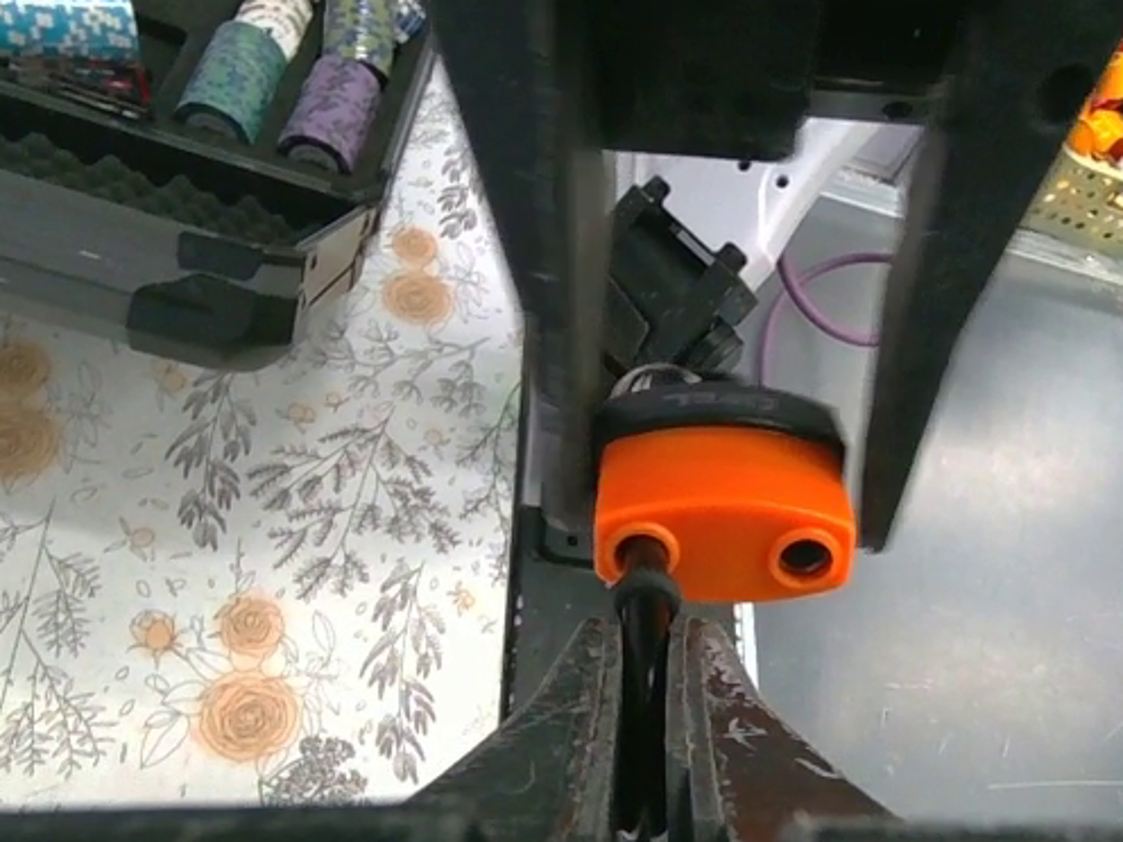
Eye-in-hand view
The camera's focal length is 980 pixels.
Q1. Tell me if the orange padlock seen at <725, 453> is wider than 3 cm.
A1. Yes.

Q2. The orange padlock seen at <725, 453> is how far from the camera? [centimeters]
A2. Around 16.0 cm.

